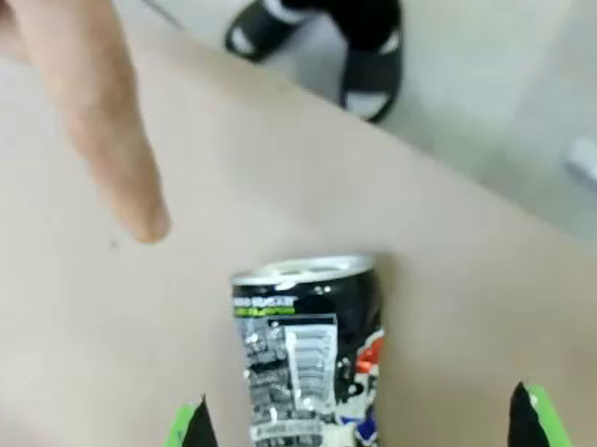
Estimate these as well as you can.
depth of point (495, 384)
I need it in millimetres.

192 millimetres

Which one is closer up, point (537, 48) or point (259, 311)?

Point (259, 311)

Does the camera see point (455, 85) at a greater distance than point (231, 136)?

Yes

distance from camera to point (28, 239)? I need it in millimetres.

249 millimetres

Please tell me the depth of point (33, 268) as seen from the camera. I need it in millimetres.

248 millimetres

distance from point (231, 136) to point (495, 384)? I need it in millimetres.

143 millimetres

